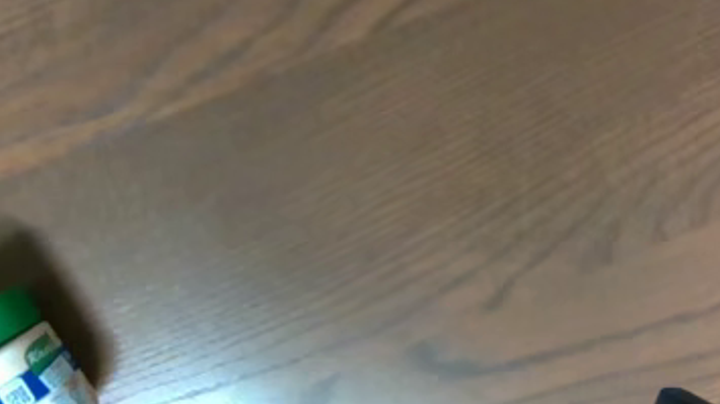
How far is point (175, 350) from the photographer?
38.4 centimetres

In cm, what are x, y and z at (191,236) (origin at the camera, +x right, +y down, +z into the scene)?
(-10.0, 2.0, 38.2)

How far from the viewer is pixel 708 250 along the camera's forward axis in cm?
42.2

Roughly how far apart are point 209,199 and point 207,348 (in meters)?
0.089

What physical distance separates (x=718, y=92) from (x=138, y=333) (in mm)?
379

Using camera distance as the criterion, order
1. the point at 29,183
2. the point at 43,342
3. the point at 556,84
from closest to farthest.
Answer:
the point at 43,342 → the point at 29,183 → the point at 556,84

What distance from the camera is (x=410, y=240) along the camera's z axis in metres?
0.399

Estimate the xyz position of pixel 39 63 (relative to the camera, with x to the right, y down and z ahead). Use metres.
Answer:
(-0.186, -0.080, 0.367)

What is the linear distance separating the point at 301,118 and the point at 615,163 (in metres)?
0.192

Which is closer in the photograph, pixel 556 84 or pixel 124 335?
pixel 124 335

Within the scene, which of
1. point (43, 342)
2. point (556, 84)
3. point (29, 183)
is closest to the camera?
point (43, 342)

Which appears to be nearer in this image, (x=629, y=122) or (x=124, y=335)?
(x=124, y=335)

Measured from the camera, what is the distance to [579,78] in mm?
406

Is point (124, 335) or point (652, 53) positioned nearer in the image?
point (124, 335)

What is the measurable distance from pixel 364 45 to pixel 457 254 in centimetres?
13.6

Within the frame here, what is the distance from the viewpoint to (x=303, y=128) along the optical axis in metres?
0.387

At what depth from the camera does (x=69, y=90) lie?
37.0 cm

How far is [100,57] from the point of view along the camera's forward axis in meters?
0.371

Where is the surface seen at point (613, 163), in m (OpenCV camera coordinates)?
(0.152, -0.023, 0.411)

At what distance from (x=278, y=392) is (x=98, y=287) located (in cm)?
12.5

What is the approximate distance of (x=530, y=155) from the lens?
0.405m

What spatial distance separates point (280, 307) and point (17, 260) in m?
0.158

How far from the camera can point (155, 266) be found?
38.1 centimetres
